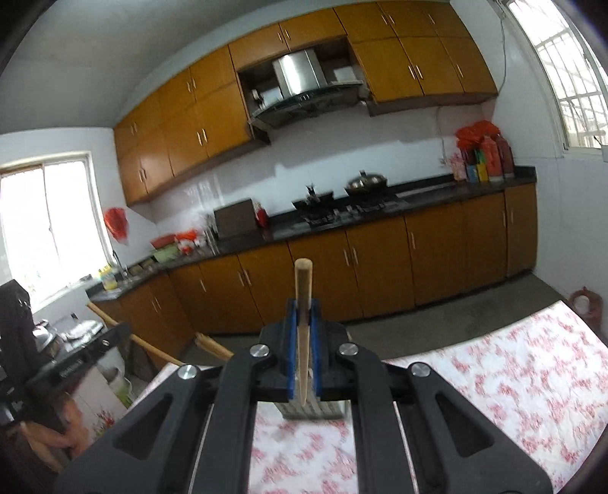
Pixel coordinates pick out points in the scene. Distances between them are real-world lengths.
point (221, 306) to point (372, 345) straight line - 1.19 m
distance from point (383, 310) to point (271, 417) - 1.30 m
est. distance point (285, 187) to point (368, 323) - 1.29 m
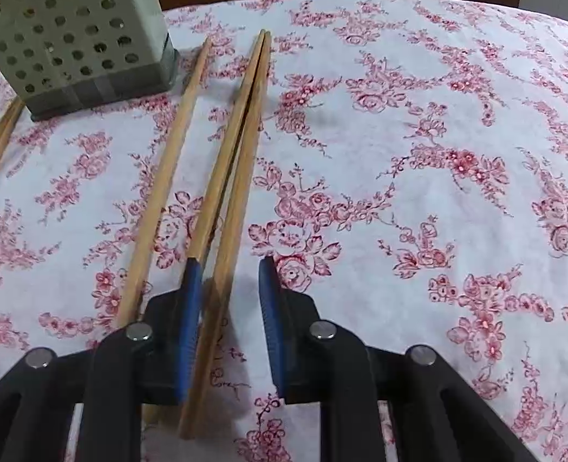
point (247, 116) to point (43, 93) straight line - 0.16 m
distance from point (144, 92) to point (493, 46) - 0.30 m
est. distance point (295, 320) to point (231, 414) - 0.05 m
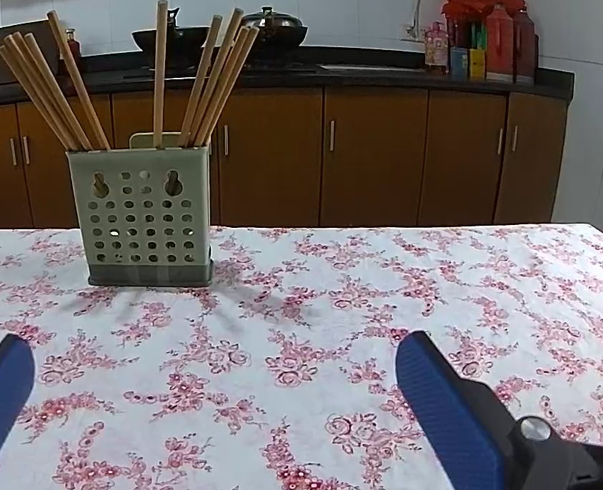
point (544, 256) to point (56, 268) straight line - 0.61 m
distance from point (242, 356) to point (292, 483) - 0.13 m
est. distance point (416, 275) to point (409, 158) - 1.25 m
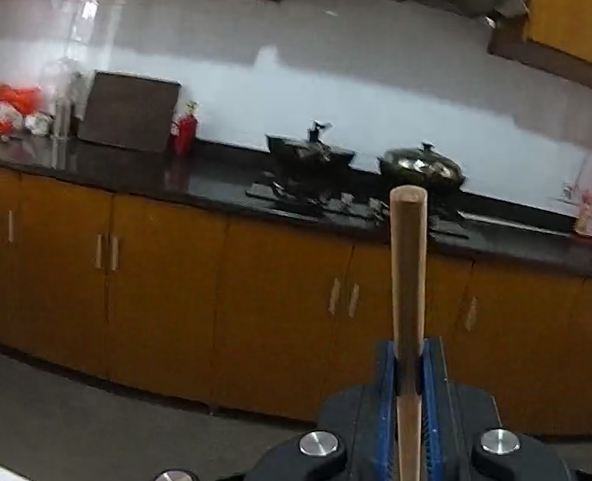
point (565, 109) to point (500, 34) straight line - 0.48 m
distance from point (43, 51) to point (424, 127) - 1.77 m
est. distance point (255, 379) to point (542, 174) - 1.45 m
